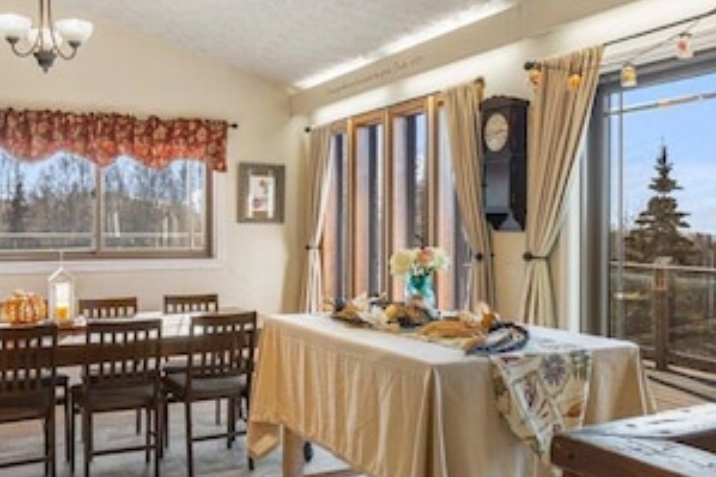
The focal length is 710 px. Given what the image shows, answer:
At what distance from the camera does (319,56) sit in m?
5.73

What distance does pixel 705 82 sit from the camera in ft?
11.0

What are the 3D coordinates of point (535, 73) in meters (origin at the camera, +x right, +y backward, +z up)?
(0.97, -3.84, 0.90)

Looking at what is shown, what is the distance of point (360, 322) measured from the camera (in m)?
2.77

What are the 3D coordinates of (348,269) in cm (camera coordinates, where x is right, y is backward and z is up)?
(-8, -625, -28)

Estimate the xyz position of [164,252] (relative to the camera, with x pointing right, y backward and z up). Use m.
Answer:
(-1.73, -6.38, -0.13)

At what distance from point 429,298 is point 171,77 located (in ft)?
13.8

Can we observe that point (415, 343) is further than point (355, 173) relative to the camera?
No

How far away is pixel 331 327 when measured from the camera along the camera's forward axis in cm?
274

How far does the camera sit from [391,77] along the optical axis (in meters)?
5.24

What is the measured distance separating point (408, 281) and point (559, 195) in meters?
1.26

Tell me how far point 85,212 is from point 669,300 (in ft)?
15.3

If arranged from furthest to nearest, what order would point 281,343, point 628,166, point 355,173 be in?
point 355,173 > point 628,166 > point 281,343

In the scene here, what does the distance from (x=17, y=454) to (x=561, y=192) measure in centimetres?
361

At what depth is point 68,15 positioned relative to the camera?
587 cm

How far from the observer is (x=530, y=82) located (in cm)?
400

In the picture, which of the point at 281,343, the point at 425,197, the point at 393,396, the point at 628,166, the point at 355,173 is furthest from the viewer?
the point at 355,173

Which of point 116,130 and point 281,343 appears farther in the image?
point 116,130

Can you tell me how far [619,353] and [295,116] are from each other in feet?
16.0

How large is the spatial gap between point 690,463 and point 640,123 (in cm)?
339

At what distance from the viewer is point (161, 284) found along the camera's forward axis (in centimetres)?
630

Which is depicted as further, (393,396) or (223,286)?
(223,286)

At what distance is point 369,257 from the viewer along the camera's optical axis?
5.97 m
